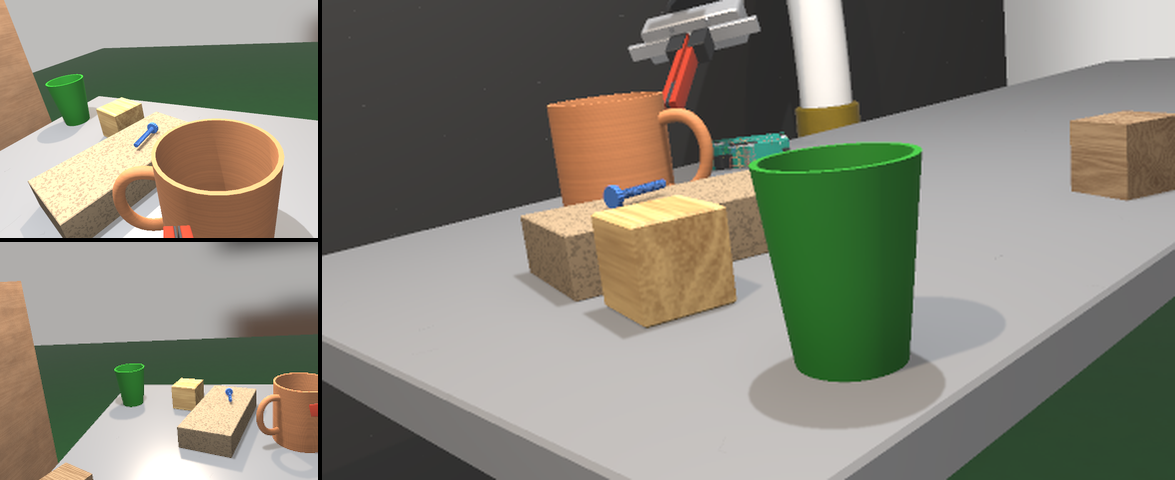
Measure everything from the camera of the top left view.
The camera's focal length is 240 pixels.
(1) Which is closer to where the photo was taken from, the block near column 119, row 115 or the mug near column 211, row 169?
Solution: the mug
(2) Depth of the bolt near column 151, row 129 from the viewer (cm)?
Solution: 29 cm
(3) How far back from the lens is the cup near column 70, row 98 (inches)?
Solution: 16 in
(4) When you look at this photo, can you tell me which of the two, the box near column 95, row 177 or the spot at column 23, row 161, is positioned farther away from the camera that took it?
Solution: the spot at column 23, row 161
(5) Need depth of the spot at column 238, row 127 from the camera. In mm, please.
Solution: 188 mm
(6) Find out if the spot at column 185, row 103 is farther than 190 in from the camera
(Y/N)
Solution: N
